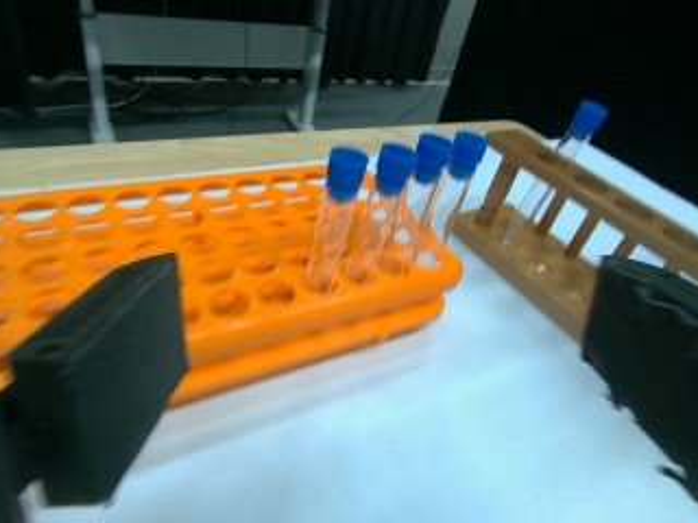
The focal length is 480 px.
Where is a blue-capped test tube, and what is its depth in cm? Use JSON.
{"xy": [395, 162], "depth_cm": 19.6}
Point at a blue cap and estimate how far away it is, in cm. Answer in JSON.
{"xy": [347, 160], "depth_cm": 19.0}
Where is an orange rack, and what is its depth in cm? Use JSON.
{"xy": [20, 249], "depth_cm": 21.0}
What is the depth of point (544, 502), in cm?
21.6
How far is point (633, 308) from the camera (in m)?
0.078
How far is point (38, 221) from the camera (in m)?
0.227
